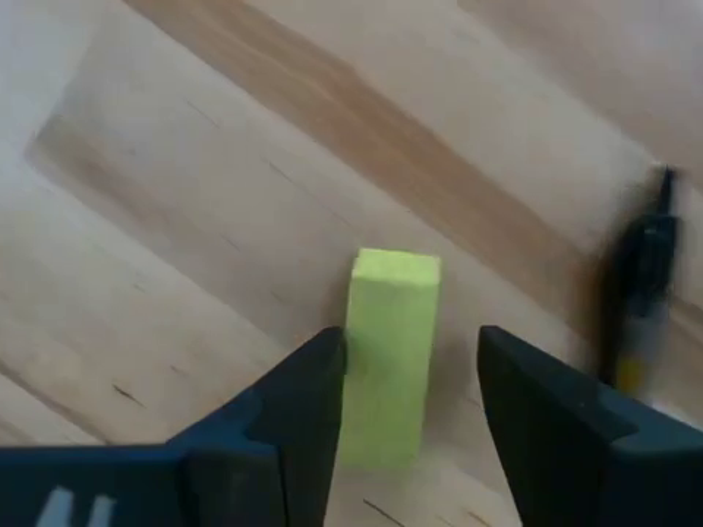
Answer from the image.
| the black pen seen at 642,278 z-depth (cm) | 10.2 |
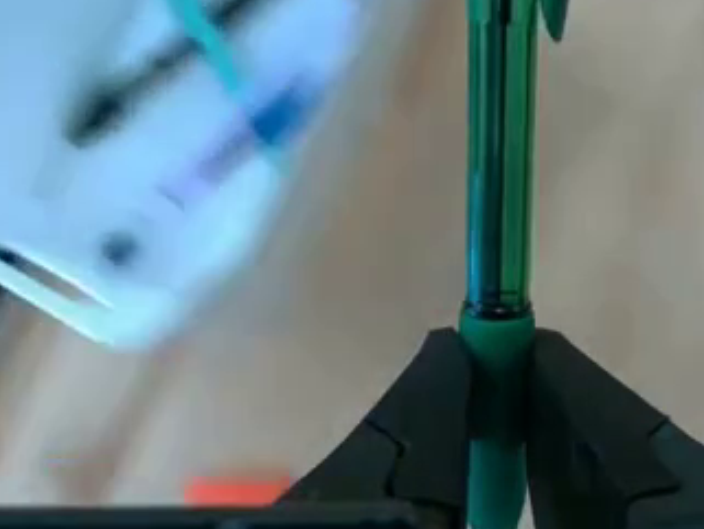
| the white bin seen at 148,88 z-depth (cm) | 32.8 |
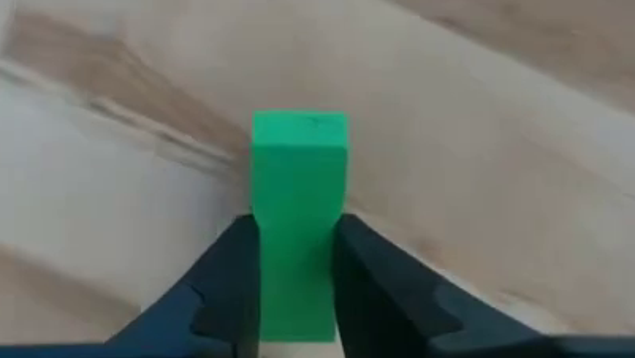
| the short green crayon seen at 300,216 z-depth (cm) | 10.2 |
